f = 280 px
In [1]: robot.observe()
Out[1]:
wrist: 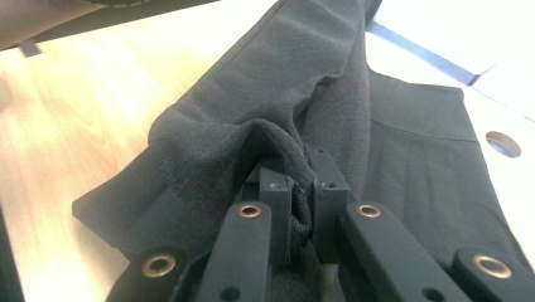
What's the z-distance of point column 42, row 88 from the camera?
353 mm
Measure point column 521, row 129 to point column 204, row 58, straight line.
478 mm
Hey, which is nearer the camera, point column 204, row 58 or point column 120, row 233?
point column 120, row 233
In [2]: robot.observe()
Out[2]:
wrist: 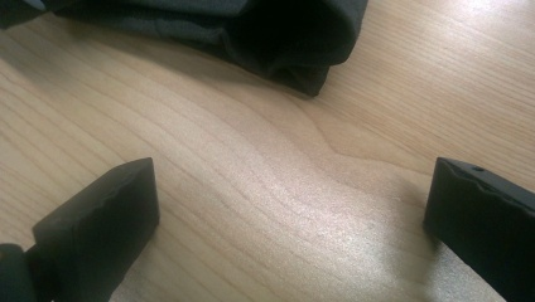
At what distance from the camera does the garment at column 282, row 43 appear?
125 mm
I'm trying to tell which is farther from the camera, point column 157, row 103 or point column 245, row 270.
point column 157, row 103
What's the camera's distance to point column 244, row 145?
115 mm
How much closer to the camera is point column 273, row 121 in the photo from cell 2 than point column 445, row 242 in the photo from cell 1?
131 mm
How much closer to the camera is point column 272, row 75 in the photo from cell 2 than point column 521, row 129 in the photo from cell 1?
262 mm
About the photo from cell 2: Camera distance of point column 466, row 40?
134 mm
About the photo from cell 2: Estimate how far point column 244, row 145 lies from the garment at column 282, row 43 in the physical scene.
51 mm
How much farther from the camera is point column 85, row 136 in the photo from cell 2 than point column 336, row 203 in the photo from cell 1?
41 mm
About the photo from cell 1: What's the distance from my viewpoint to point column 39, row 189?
263 mm
